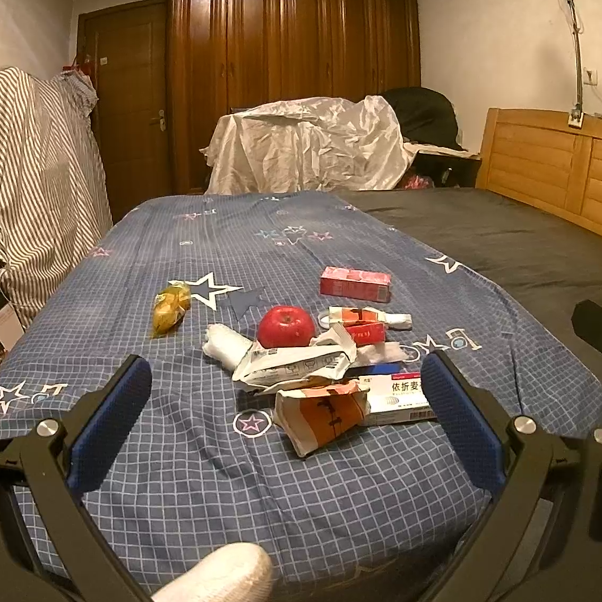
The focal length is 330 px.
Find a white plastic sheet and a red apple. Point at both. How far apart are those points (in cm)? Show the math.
White plastic sheet: at (318, 143), depth ≈ 167.9 cm
Red apple: at (285, 325), depth ≈ 41.0 cm
Offset across the image ≈ 78.7 cm
Depth offset = 167.9 - 41.0 = 126.9 cm
Straight-line distance = sqrt(offset across the image^2 + depth offset^2) = sqrt(78.7^2 + 126.9^2) = 149.3 cm
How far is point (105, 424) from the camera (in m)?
0.075
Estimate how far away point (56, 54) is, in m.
1.632
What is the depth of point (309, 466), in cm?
26.2
